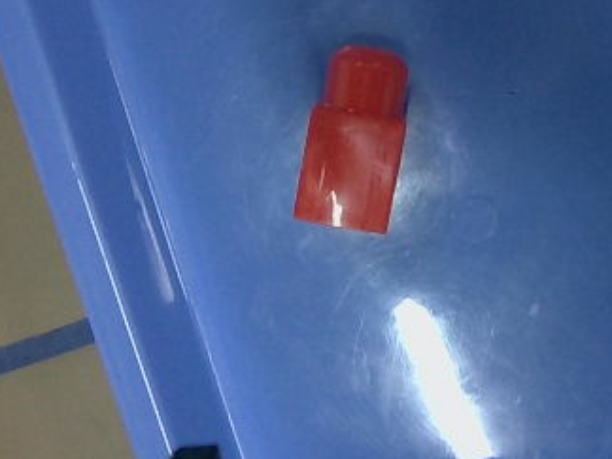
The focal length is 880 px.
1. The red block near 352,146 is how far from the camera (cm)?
Around 27.8 cm.
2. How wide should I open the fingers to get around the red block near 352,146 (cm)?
About 3.1 cm.
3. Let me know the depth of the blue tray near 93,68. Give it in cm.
Approximately 29.5 cm.
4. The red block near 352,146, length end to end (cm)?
close to 6.0 cm
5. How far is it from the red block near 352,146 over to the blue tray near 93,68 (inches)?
approx 3.7 in
